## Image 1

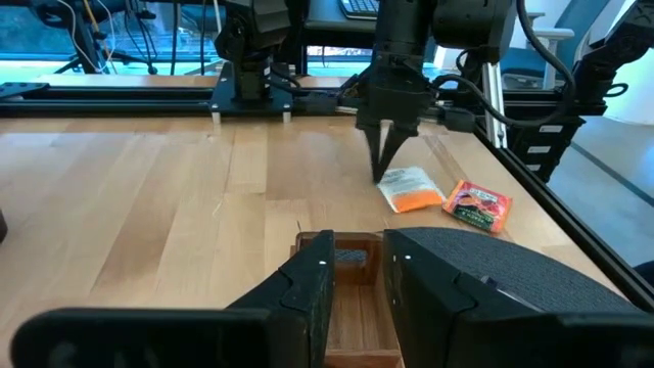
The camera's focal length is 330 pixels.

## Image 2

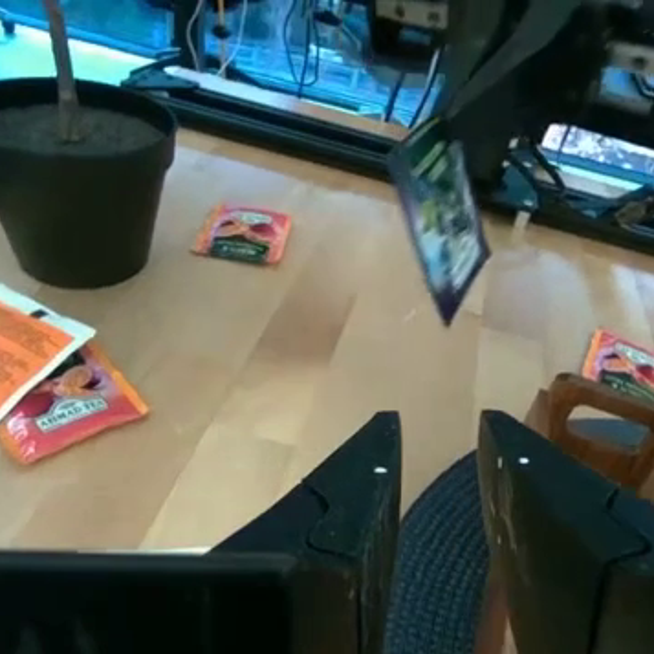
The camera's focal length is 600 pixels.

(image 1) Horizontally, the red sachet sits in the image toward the right.
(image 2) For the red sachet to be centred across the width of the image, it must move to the right.
